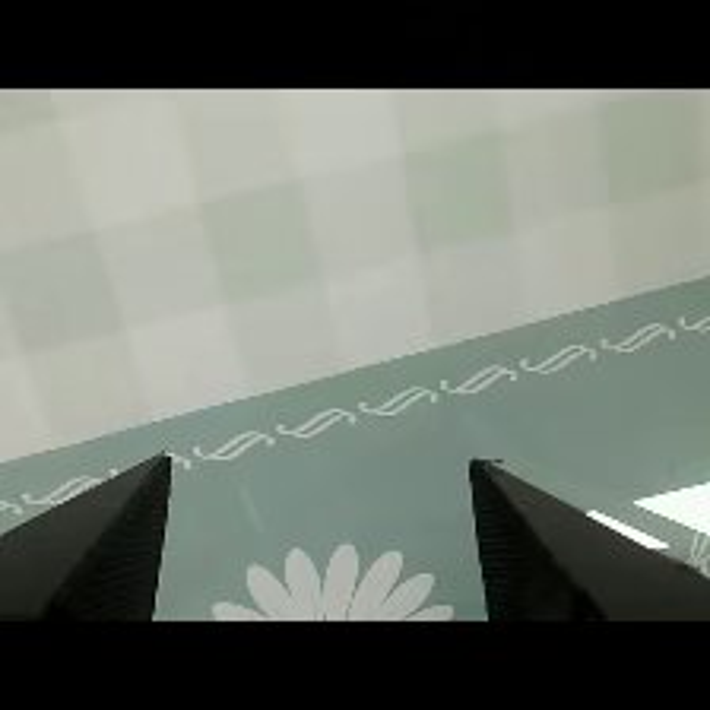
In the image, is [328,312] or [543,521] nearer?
[543,521]

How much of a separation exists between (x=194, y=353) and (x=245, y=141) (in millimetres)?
81

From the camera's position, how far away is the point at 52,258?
27.4 centimetres

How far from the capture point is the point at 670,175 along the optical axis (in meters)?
0.295

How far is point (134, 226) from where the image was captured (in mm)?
274

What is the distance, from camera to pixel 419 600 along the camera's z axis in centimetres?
33.5

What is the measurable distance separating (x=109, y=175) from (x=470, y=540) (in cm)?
20.8

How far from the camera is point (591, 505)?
0.333 metres

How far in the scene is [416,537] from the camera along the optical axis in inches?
12.83

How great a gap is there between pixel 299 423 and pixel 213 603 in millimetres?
88

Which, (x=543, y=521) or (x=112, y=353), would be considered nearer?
(x=543, y=521)

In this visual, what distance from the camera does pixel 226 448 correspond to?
303 mm

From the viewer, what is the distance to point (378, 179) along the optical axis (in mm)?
281

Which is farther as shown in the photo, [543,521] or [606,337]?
[606,337]

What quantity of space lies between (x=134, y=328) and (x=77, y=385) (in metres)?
0.031

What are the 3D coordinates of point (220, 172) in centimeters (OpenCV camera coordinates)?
(-3.9, -7.0, 27.3)

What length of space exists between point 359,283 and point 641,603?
225 mm

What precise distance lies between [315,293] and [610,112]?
12.9 cm

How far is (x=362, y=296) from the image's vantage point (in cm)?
29.3

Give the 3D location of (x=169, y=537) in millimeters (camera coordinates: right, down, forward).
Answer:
(-66, 69, 310)

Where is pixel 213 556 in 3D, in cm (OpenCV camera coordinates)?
(-4.8, 7.8, 31.5)
